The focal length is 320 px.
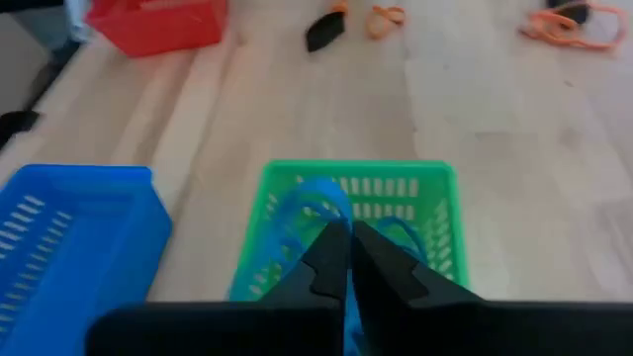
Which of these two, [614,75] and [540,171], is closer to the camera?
[540,171]

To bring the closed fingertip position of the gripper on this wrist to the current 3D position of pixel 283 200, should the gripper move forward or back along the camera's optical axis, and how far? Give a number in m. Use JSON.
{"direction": "forward", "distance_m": 0.090}

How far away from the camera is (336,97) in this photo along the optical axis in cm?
30.6

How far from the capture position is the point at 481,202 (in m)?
0.23

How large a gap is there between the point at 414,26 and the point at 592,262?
0.902 ft

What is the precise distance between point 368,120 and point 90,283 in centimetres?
25.2

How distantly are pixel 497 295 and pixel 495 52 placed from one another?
0.23 meters

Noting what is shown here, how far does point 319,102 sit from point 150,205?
171mm

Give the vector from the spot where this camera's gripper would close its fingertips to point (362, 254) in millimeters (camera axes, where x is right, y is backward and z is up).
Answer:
(1, 24, -2)

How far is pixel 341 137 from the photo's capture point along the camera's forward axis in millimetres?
277

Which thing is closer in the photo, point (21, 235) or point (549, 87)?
point (21, 235)

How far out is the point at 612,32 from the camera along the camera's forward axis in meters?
0.30

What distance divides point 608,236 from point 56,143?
0.47 meters

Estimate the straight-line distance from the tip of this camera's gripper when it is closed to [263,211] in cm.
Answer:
8.8

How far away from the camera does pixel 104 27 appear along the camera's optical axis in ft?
1.17

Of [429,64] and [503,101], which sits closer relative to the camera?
[503,101]

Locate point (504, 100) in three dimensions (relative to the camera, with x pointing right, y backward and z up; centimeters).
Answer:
(16.0, -27.3, 6.7)

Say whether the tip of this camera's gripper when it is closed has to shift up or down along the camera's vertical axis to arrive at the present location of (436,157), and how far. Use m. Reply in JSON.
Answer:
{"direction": "up", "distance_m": 0.035}

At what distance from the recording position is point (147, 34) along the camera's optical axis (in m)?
0.37

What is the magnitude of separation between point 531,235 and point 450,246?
85mm

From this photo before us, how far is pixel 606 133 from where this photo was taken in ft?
0.79

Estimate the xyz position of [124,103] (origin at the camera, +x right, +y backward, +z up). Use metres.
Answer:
(-0.212, -0.350, 0.083)

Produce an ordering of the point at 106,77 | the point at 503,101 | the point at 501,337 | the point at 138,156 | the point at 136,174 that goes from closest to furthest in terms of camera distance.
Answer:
1. the point at 501,337
2. the point at 136,174
3. the point at 503,101
4. the point at 138,156
5. the point at 106,77

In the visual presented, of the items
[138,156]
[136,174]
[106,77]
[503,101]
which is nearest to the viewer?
[136,174]

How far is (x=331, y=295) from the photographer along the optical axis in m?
0.06

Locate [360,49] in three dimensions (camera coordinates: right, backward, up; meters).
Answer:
(0.045, -0.340, 0.136)

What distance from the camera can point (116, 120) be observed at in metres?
0.34
